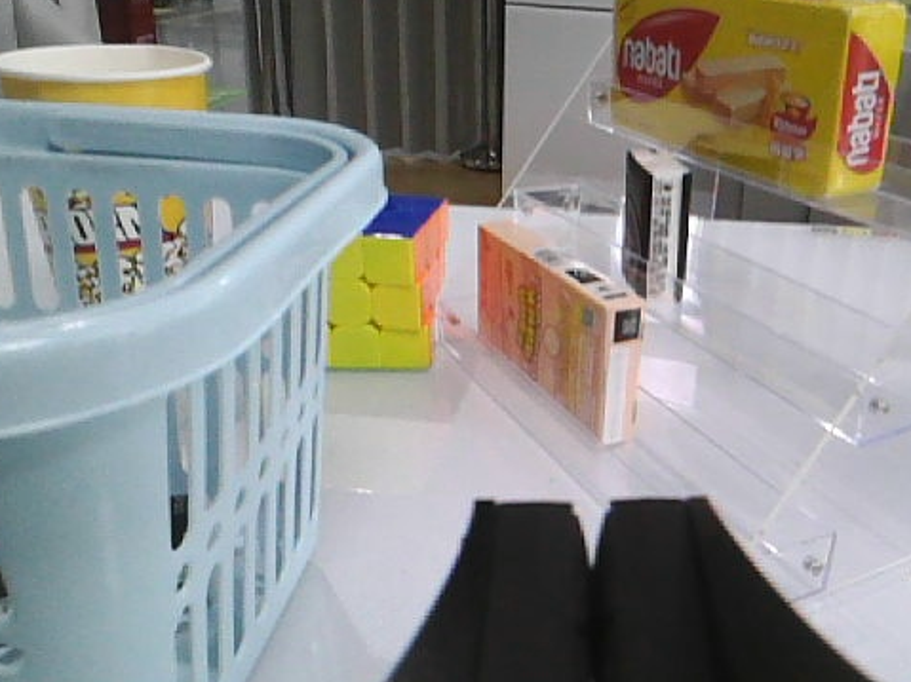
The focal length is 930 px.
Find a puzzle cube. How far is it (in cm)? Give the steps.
Position in the image: (390, 280)
Endpoints: (381, 369), (395, 195)
Size in the image = √((395 − 381)² + (369 − 195)²) = 175 px
Real size ≈ 11.3 cm
Distance = focal length × real size ÷ size in the image = 930 × 11.3 ÷ 175 = 60.1 cm
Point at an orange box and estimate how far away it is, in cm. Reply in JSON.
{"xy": [562, 327], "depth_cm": 51.5}
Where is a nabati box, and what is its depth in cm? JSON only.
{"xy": [761, 84], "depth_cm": 47.7}
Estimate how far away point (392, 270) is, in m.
0.551
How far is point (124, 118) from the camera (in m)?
0.376
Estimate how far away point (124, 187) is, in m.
0.381
